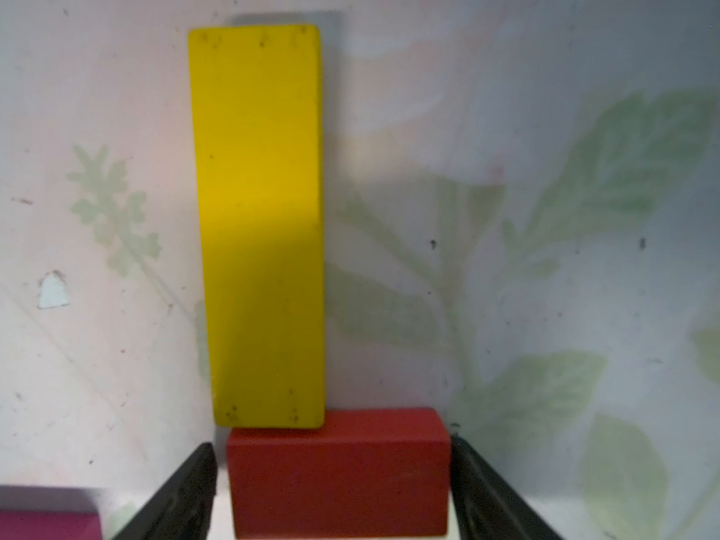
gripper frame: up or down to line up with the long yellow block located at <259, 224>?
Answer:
up
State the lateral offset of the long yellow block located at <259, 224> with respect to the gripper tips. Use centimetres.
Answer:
left by 1.6
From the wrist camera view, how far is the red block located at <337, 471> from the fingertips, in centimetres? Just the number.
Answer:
1.7
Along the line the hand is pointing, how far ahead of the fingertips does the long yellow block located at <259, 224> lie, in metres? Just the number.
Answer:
0.009
